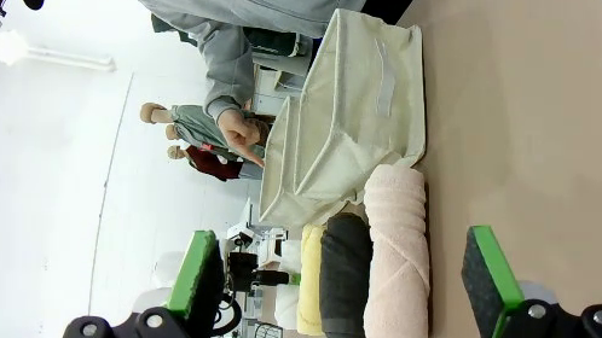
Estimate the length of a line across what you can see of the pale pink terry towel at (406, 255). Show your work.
Physical span ~ 6.6 cm
Edges: (372, 255), (428, 255)
Span in pixels = 428 - 372 = 56 px
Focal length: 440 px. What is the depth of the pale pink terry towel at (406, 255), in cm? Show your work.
Depth = focal length * physical span / span in pixels = 440 * 6.6 / 56 = 51.9 cm
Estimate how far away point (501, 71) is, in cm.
44.9
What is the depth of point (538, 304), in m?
0.09
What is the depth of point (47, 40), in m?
4.00
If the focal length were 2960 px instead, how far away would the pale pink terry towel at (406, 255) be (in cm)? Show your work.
Depth = focal length * physical span / span in pixels = 2960 * 6.6 / 56 = 348.9 cm
